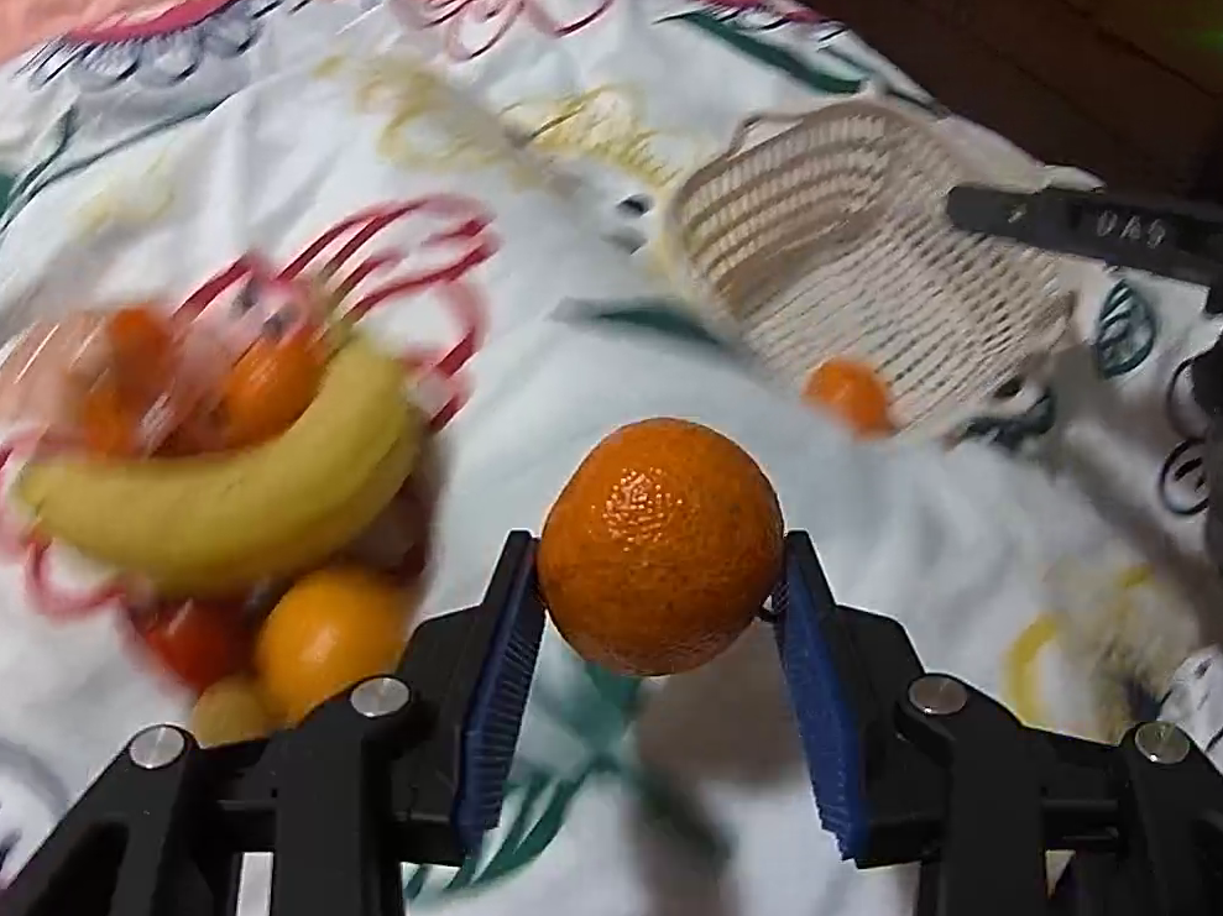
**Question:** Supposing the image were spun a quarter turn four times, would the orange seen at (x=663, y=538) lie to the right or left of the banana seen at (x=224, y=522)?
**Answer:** right

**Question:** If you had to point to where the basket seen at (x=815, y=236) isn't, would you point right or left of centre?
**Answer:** left

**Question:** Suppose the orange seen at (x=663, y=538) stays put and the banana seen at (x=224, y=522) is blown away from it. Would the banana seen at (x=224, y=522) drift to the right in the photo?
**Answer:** no

